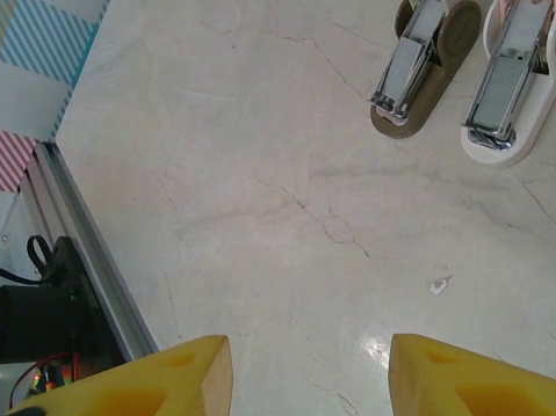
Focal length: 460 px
Looking at this photo, is the point at (245, 407) or the point at (20, 271) farther from where the picture was taken?
Answer:
point at (20, 271)
How far into the scene is the point at (312, 111), counting from the camera? Measure in mm. Digits only.
Answer:
259
In this image, which is closer: the point at (535, 399) or the point at (362, 20)?
Answer:
point at (535, 399)
What's the distance between the point at (118, 254) and the point at (535, 399)? Measure in mm. Digits only.
Answer:
378
